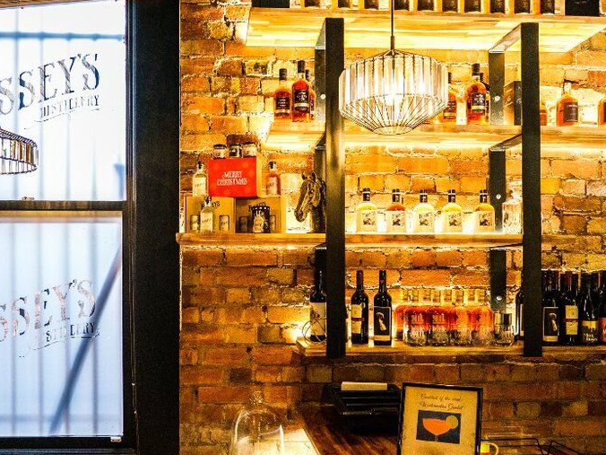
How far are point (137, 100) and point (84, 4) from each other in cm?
58

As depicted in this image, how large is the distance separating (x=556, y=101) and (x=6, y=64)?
2621 millimetres

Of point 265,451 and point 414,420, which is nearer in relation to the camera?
point 414,420

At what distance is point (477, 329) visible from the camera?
8.97 ft

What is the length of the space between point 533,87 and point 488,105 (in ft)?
0.94

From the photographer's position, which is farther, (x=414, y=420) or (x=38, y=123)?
(x=38, y=123)

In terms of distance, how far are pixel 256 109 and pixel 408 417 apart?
1.63 m

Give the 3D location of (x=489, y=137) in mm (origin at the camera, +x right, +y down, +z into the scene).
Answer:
(803, -385, 2829)

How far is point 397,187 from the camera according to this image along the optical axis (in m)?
3.08

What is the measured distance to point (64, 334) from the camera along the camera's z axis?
3.06 metres

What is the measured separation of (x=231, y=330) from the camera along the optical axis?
118 inches

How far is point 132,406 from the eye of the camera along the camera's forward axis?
2.99 metres

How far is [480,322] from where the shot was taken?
2749 millimetres

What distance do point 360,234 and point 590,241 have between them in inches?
47.4

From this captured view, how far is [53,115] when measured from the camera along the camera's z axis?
3.12 metres

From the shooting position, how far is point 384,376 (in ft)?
9.87

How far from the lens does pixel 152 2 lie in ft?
10.00

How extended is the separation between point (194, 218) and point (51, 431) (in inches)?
49.2

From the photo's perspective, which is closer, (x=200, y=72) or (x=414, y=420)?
(x=414, y=420)

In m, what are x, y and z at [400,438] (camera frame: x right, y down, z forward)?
(0.30, 0.64, 1.99)

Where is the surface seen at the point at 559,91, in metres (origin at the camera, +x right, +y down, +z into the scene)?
(1.22, -0.64, 3.14)
